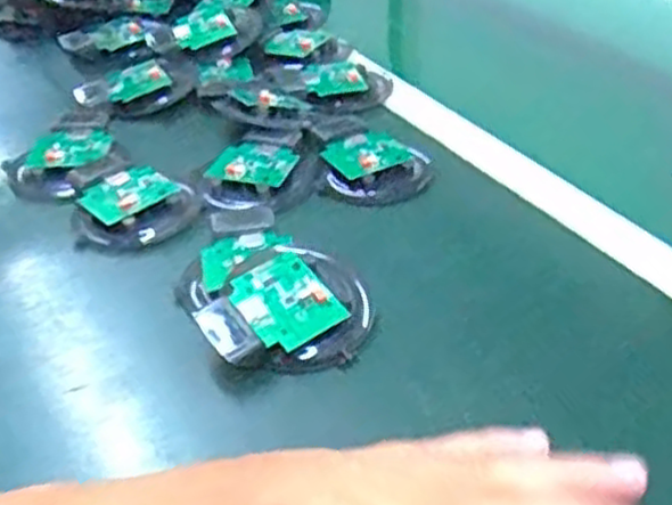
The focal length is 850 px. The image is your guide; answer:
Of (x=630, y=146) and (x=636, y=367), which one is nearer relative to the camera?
(x=636, y=367)

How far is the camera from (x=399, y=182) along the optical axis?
2.095ft

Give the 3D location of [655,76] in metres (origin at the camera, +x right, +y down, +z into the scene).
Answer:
(0.363, -0.199, 0.952)

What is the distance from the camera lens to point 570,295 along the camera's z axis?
0.54 m

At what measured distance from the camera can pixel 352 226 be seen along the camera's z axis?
605 mm

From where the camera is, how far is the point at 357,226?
1.986ft

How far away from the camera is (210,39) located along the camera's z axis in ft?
2.64

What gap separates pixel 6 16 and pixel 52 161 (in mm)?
327

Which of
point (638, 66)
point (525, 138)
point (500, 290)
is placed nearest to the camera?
point (500, 290)

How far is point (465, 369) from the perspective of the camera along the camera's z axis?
19.59 inches

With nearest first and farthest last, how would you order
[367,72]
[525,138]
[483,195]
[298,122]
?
[483,195]
[298,122]
[367,72]
[525,138]

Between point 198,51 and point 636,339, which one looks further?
point 198,51

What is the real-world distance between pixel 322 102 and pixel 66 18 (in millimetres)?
326

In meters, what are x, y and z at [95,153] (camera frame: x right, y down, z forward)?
(-0.191, -0.079, 0.677)

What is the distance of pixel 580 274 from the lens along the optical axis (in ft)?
1.82

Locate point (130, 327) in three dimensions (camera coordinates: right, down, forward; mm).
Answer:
(-128, 47, 532)

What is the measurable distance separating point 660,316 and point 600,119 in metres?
0.54

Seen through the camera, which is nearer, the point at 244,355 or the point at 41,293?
the point at 244,355

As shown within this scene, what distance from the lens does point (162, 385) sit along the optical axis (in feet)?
1.61

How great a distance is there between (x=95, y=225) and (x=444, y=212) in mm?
250

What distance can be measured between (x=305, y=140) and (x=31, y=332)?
0.27m

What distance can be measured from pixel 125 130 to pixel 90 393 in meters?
0.30

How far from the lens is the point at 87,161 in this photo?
2.194 feet
